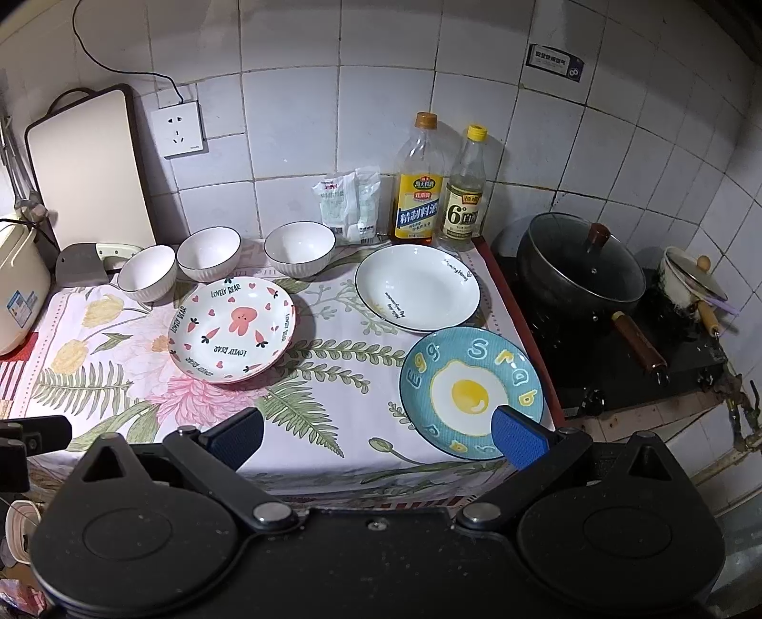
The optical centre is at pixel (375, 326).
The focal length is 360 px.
<question>With the camera at the origin and axes x right, y down, z forward, what are the coordinates of the pot lid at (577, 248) in inches?</question>
<answer>(14.1, -5.9, 21.6)</answer>
<question>Where is the oil bottle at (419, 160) located with respect to the camera? Answer as x, y, z in inches, with axes x right, y down, z forward.</question>
<answer>(2.7, -11.0, 20.7)</answer>
